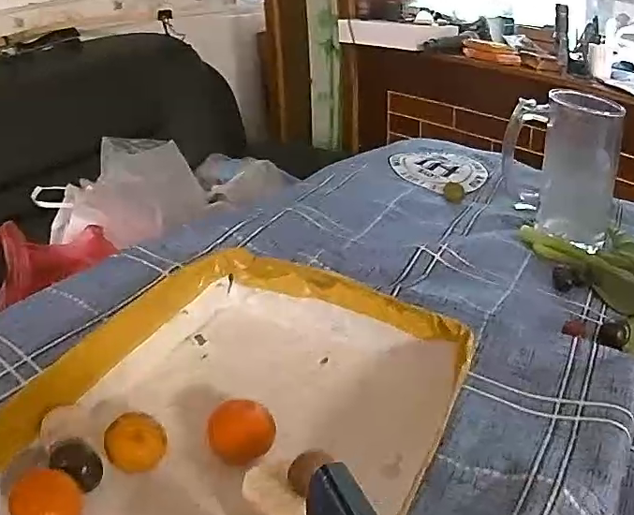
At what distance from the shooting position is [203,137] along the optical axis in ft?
4.44

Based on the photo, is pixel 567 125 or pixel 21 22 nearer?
pixel 567 125

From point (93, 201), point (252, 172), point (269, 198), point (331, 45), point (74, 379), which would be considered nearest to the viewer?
point (74, 379)

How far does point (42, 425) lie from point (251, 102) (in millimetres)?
1639

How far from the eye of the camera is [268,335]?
0.38 meters

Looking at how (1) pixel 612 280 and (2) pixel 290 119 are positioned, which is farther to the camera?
(2) pixel 290 119

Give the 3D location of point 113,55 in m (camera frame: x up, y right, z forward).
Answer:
(0.470, -0.434, 1.195)

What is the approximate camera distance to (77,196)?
94.0 centimetres

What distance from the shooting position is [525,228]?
0.55 m

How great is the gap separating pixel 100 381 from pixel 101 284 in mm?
135

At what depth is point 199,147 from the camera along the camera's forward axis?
133.6 cm

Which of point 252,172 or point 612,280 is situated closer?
point 612,280

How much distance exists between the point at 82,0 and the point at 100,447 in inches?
52.20

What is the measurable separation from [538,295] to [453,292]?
8.2cm

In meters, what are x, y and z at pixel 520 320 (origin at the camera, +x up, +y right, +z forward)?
(-0.042, 0.154, 0.411)

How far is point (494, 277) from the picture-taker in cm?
47.7

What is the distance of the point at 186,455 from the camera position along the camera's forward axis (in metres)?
0.28

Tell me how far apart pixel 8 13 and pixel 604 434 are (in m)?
1.36

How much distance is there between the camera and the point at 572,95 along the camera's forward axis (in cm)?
52.1

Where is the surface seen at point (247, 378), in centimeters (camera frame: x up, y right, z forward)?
(-7.4, -4.1, 34.4)

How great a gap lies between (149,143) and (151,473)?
2.513 ft

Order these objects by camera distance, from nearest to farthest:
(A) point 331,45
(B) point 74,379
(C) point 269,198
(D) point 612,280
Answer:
(B) point 74,379 → (D) point 612,280 → (C) point 269,198 → (A) point 331,45

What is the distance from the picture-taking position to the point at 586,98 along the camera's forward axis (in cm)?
51.6
